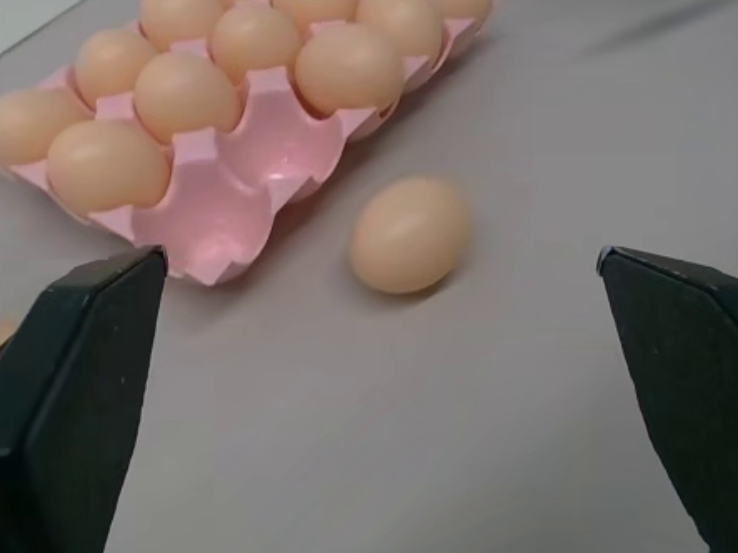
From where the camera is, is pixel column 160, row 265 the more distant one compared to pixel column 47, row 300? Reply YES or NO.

YES

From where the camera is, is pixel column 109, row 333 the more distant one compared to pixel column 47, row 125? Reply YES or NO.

NO

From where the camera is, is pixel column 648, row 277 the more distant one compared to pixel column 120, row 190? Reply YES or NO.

NO

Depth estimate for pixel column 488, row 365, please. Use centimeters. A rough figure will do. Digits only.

21

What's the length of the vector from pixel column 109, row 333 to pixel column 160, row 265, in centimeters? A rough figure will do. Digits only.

2

